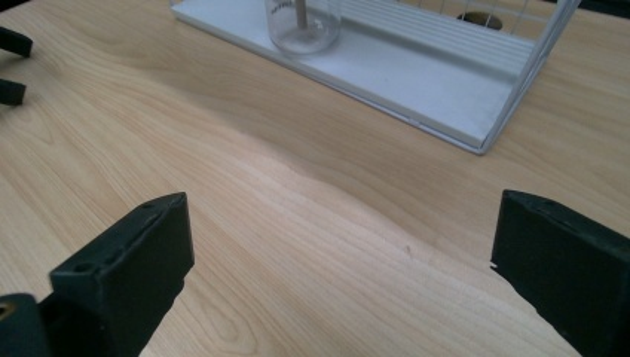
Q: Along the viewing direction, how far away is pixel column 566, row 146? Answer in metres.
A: Its depth is about 0.251 metres.
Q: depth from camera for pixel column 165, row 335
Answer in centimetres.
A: The camera is 18.6 centimetres from pixel column 165, row 335.
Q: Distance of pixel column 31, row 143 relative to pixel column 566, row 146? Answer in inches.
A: Close to 17.8 inches.
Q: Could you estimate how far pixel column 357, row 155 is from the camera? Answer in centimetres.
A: 25.7 centimetres, roughly.
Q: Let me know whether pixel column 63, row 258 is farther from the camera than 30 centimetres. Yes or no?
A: no
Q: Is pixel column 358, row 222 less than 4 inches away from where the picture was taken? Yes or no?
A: no
